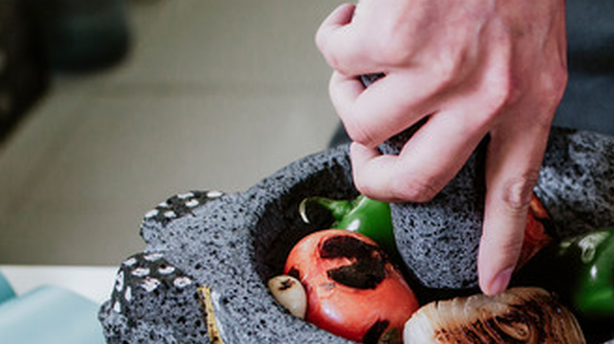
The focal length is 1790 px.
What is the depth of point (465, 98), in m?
0.673
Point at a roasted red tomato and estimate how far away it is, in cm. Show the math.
Location: (352, 286)
Opposite edges: (298, 242), (401, 333)
Size in pixels = sqrt((401 - 298)^2 + (333 - 242)^2) = 137 px
Actual size: about 5.6 cm
Depth = focal length * actual size / size in pixels = 1790 * 5.6 / 137 = 73.2 cm
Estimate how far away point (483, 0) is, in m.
0.660
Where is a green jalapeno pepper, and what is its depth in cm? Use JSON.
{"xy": [601, 273], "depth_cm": 74.0}
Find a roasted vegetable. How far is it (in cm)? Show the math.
Location: (495, 326)
Opposite edges: (405, 329), (577, 324)
Size in pixels = sqrt((577 - 405)^2 + (329 - 324)^2) = 172 px
Actual size: about 6.9 cm
Depth = focal length * actual size / size in pixels = 1790 * 6.9 / 172 = 71.8 cm
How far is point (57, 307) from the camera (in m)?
0.880
